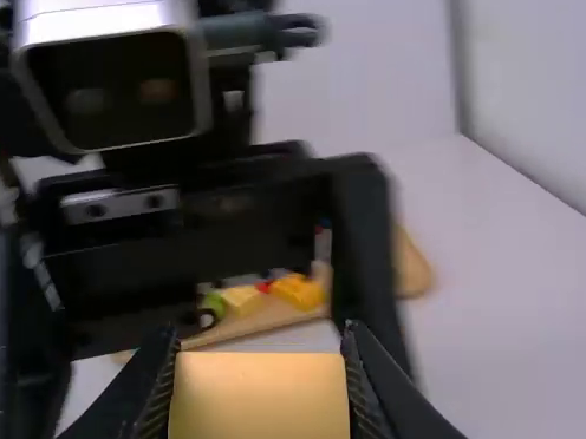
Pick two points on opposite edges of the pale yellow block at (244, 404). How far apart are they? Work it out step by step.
Actual size ~ 3.1 cm
Opposite edges: (171, 404), (347, 404)
Size in pixels = 347 - 171 = 176 px
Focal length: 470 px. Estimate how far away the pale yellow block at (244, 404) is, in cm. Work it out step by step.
Distance = focal length * actual size / size in pixels = 470 * 3.1 / 176 = 8.3 cm
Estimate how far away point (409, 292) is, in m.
0.501
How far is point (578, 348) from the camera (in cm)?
39.5
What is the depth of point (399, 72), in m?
0.799
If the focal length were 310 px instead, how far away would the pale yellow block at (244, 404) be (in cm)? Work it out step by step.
Distance = focal length * actual size / size in pixels = 310 * 3.1 / 176 = 5.5 cm
